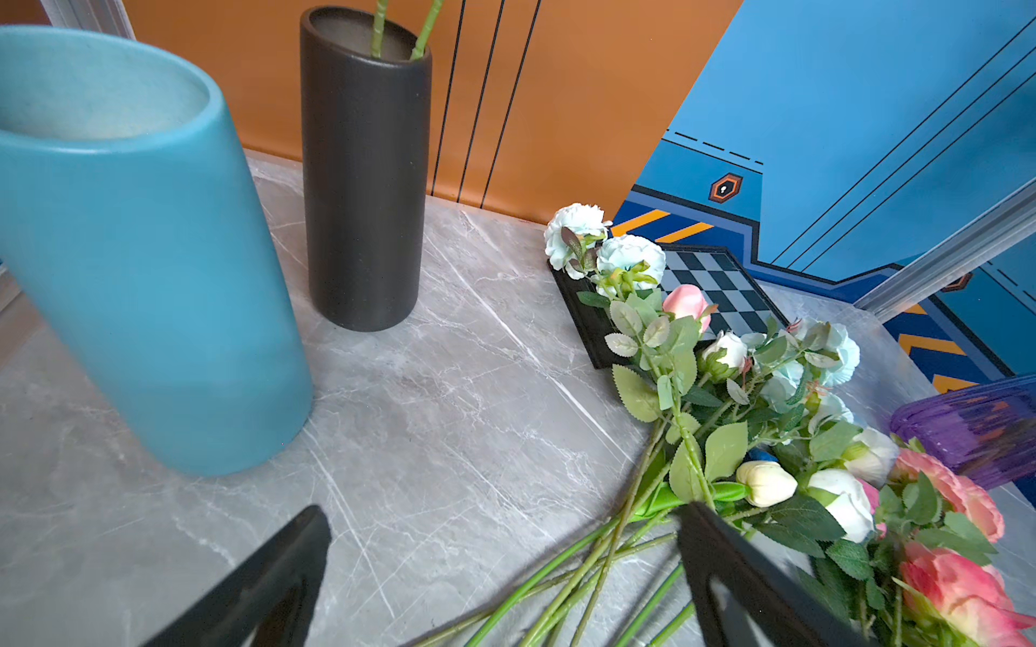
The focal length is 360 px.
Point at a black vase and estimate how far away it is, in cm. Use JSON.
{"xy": [365, 97], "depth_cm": 19.8}
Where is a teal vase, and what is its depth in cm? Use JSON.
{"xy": [138, 252], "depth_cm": 11.9}
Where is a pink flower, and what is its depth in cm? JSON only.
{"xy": [912, 461], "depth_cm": 37.8}
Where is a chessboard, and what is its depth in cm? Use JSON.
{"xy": [699, 266], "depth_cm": 52.2}
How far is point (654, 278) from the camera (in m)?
0.398
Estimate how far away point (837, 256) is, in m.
0.644
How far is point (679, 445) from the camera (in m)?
0.343
